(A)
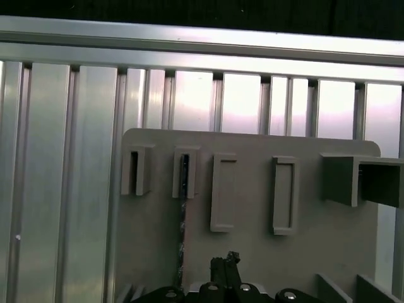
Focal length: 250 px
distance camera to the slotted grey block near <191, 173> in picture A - 174mm
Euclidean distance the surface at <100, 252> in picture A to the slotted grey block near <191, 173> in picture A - 103mm
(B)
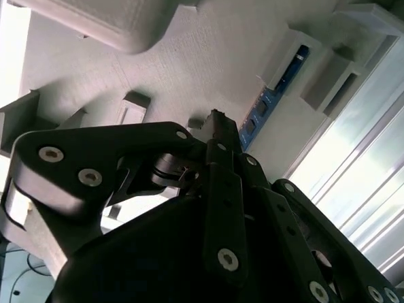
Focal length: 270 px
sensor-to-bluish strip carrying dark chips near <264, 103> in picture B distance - 172mm
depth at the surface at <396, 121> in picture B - 203mm
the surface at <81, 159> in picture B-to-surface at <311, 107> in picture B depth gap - 113mm
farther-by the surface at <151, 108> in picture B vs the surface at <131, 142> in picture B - 94mm
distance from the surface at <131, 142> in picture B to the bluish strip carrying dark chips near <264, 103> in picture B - 102mm
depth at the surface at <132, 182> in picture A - 177mm
